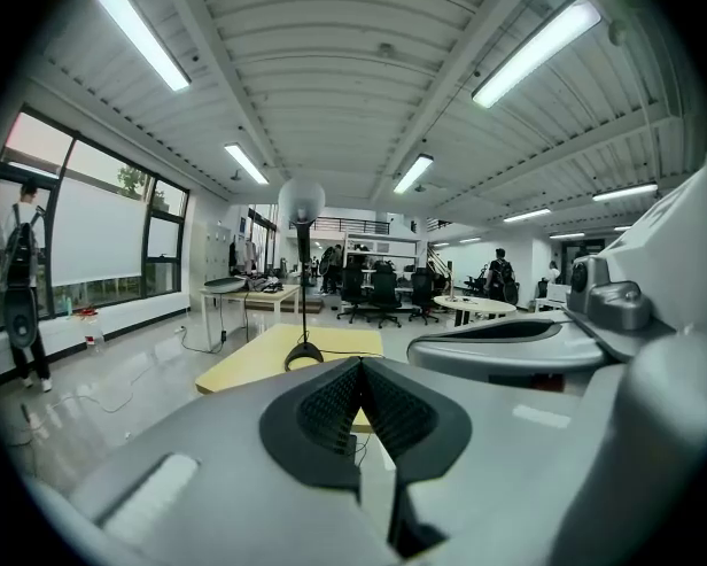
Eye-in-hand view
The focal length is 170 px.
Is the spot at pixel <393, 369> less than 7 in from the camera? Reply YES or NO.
YES.
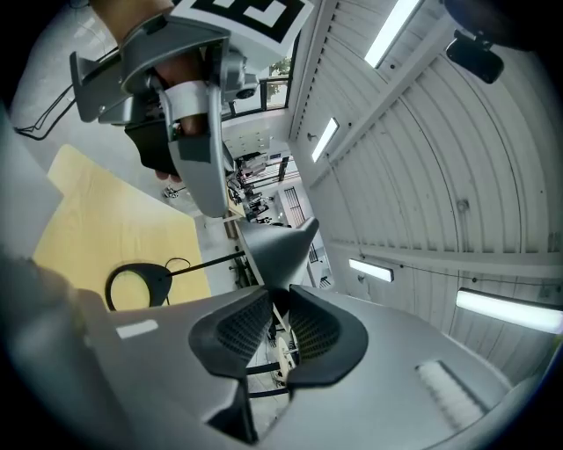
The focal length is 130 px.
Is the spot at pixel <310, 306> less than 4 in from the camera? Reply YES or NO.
YES.
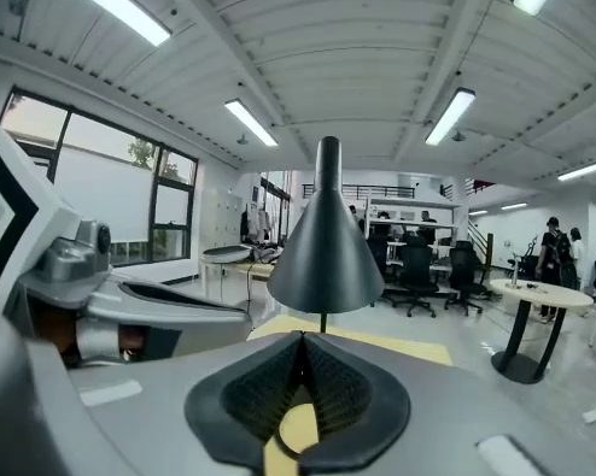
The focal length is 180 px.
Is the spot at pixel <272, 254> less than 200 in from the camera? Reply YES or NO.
YES.
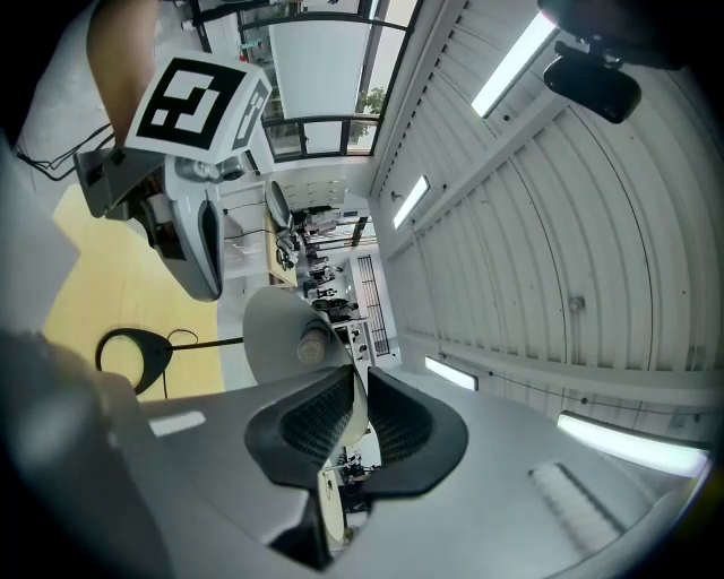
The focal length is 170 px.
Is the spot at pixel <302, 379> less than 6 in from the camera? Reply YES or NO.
YES.
